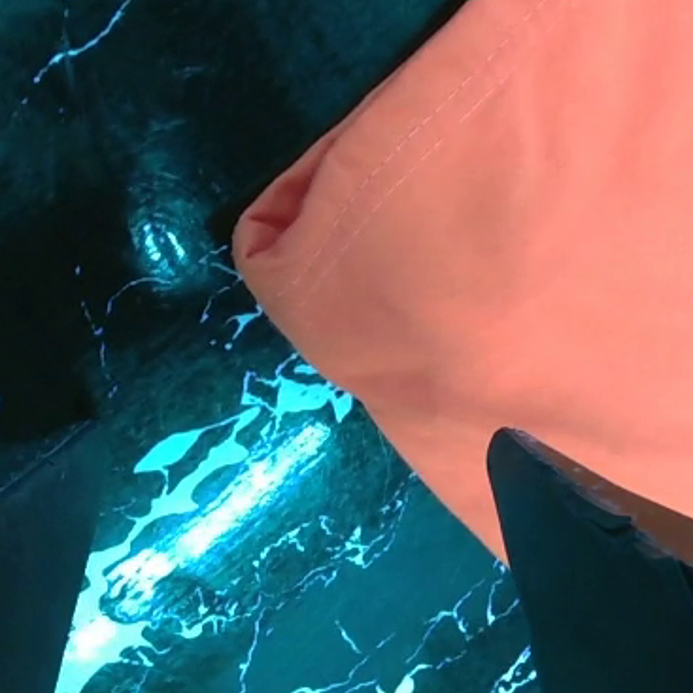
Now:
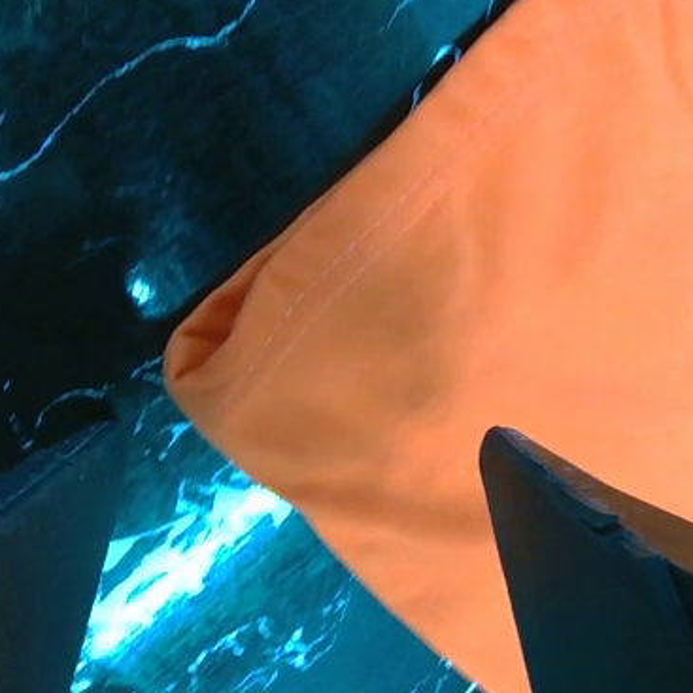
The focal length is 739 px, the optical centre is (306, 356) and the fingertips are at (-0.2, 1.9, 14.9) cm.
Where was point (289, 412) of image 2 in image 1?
[353, 302]
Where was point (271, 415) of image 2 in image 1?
[335, 305]
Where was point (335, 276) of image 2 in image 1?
[399, 162]
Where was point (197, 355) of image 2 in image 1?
[266, 237]
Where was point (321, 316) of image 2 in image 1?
[386, 202]
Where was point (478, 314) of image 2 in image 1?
[540, 205]
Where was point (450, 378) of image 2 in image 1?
[511, 272]
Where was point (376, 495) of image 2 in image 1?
[436, 392]
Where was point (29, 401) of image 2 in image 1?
[98, 288]
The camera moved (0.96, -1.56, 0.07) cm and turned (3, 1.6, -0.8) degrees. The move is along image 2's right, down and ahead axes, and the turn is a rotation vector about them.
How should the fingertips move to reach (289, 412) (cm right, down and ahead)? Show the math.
Match in image 1: (353, 302)
Lens distortion: small
With the camera's turn undone = (353, 302) rotated by (-3, -1.6, 0.8) degrees = (333, 341)
Parallax in y = 341 - 412 = -71 px
Pixels from centre = 341 - 356 = -15 px
Depth = (focal length * move down - pixels from centre * move ahead) / parallax = (739 * (-1.56) - (-15) * 0.07) / (-71) = (-1152.84 - (-1.05)) / (-71) = -1151.79 / (-71) = 16.2 cm
Right of the camera = (x - centre x) * depth / focal length = (289 - 306) * 16.2 / 739 = -0.4 cm
Down from the camera = (y - centre y) * depth / focal length = (412 - 356) * 16.2 / 739 = 1.2 cm
From the fingertips = (right, down, depth) - fingertips = (-0.4, 1.2, 16.2) - (-0.2, 1.9, 14.9) = (-0.2, -0.7, 1.3) cm
Between the fingers? maybe
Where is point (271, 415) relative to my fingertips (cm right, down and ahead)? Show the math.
Match in image 1: (335, 305)
Lens distortion: small
With the camera's turn undone = (335, 305) rotated by (-3, -1.6, 0.8) degrees = (315, 344)
Parallax in y = 344 - 415 = -71 px
Pixels from centre = 344 - 356 = -12 px
Depth = (focal length * move down - pixels from centre * move ahead) / parallax = (739 * (-1.56) - (-12) * 0.07) / (-71) = (-1152.84 - (-0.84)) / (-71) = -1152 / (-71) = 16.2 cm
Right of the camera = (x - centre x) * depth / focal length = (271 - 306) * 16.2 / 739 = -0.8 cm
Down from the camera = (y - centre y) * depth / focal length = (415 - 356) * 16.2 / 739 = 1.3 cm
From the fingertips = (right, down, depth) - fingertips = (-0.8, 1.3, 16.2) - (-0.2, 1.9, 14.9) = (-0.6, -0.6, 1.3) cm
Between the fingers? maybe
